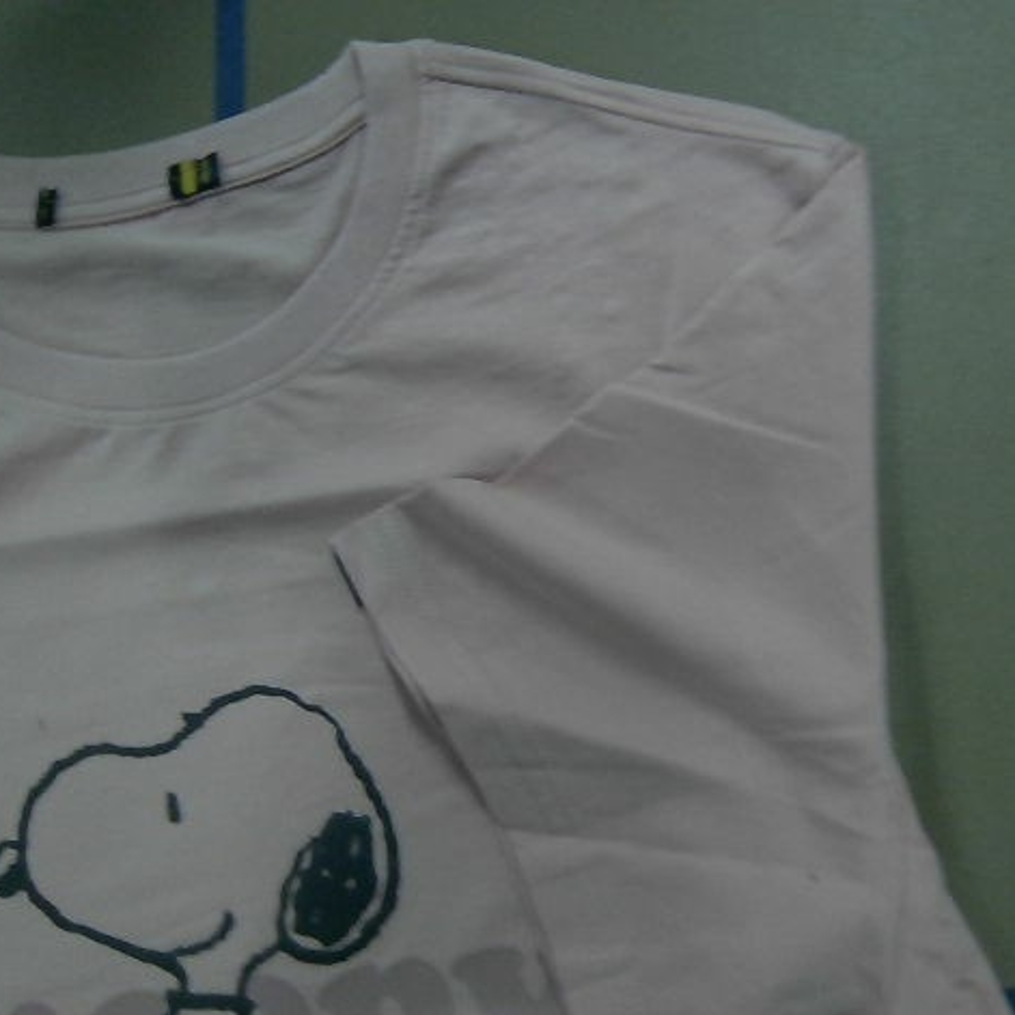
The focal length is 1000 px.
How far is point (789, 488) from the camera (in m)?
0.278
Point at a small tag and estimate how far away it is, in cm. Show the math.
Location: (197, 173)
Edges: (169, 183), (219, 171)
Size in the image = √((219 − 169)² + (183 − 171)²) = 51 px
Real size ≈ 1.7 cm
Distance from the camera = focal length × real size ÷ size in the image = 1000 × 1.7 ÷ 51 = 33.3 cm
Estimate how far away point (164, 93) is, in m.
0.318
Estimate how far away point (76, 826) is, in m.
0.284
